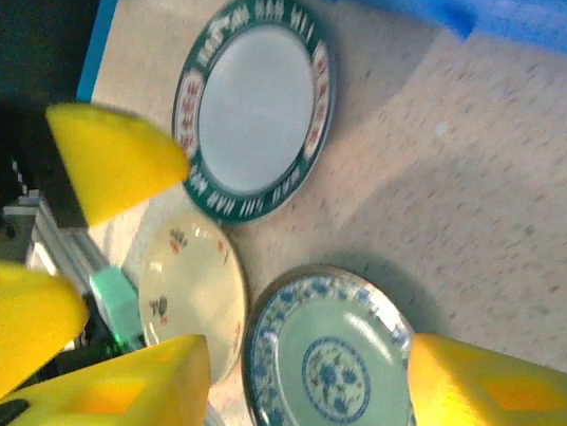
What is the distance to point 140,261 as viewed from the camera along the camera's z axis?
44.6cm

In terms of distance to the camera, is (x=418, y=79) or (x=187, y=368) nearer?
(x=187, y=368)

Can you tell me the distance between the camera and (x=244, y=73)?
0.336 meters

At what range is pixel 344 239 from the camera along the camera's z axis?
0.272 metres

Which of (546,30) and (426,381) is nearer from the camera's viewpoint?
(426,381)

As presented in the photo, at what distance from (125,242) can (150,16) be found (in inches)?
9.90

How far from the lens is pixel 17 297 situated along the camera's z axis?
0.087 m

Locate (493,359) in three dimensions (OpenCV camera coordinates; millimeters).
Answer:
(39, 27, 74)

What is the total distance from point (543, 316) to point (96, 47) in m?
0.592

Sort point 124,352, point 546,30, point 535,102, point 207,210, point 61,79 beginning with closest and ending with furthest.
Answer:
point 546,30, point 535,102, point 207,210, point 124,352, point 61,79

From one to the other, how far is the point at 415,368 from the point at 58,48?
2.078 ft

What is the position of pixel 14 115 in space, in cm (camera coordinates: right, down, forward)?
(-11.4, -4.1, 17.8)

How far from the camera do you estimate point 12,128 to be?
0.180 m

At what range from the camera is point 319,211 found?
0.943 feet

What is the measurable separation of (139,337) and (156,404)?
422mm

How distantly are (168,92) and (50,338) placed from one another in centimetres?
36.6

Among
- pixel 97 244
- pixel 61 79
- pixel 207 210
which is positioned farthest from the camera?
pixel 61 79

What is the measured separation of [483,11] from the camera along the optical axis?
6.53 inches

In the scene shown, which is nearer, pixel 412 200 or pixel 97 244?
pixel 412 200

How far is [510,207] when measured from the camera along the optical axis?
20.5cm

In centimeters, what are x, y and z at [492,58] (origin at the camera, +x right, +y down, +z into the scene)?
(11.1, -8.2, 21.2)

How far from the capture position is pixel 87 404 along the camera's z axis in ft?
0.237

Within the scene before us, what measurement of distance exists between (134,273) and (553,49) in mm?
418
